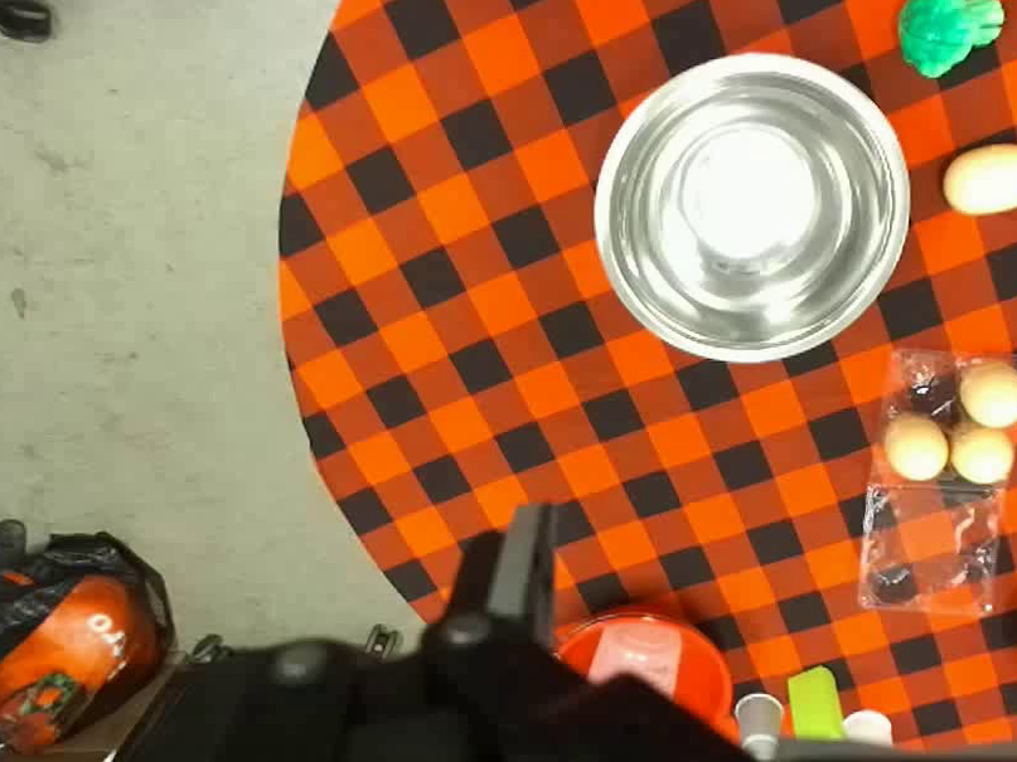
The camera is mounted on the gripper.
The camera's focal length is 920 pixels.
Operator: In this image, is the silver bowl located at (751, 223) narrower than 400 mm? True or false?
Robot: True
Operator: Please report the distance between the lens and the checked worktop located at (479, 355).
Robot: About 741 mm
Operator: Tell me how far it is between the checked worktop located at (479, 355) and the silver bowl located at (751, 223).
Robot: About 241 mm
